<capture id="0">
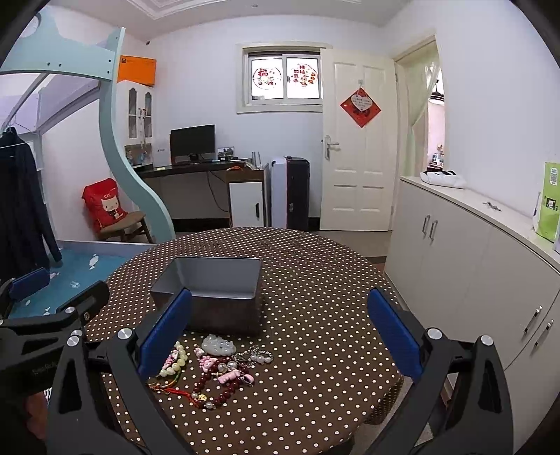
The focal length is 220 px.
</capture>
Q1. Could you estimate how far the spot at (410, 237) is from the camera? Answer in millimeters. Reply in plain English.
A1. The spot at (410, 237) sits 1103 millimetres from the camera.

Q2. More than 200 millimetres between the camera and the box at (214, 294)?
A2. yes

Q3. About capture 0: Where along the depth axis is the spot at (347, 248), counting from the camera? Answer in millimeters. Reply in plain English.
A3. The distance between the lens and the spot at (347, 248) is 482 millimetres.

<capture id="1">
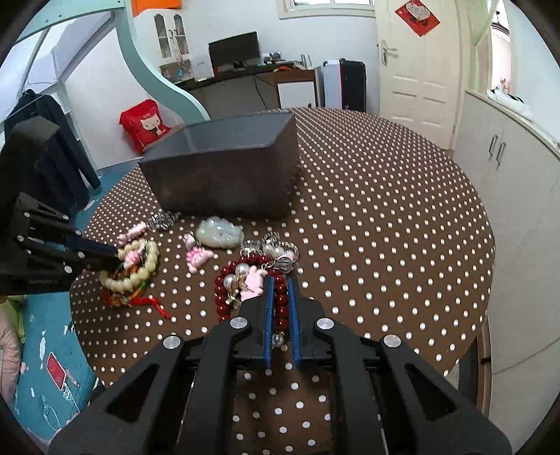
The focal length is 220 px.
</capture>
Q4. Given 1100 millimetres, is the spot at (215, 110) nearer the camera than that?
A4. no

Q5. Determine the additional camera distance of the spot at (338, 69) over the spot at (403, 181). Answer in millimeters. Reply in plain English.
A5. Subtracting the depth of the spot at (403, 181) from that of the spot at (338, 69) gives 1033 millimetres.

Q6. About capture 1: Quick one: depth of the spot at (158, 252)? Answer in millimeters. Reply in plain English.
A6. Seen from the camera, the spot at (158, 252) lies at a depth of 178 millimetres.

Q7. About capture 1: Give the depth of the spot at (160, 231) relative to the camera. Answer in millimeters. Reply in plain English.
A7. The estimated depth of the spot at (160, 231) from the camera is 201 millimetres.

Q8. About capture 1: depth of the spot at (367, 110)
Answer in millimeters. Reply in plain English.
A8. The spot at (367, 110) has a depth from the camera of 1791 millimetres.

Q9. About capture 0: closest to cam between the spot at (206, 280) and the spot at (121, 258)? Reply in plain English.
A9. From the camera's viewpoint, the closer of the spot at (206, 280) and the spot at (121, 258) is the spot at (206, 280).

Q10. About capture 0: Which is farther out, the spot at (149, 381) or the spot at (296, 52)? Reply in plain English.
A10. Between the spot at (149, 381) and the spot at (296, 52), the more distant from the lens is the spot at (296, 52).

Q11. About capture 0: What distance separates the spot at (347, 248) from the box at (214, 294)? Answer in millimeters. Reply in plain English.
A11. The distance separating the spot at (347, 248) and the box at (214, 294) is roughly 338 millimetres.

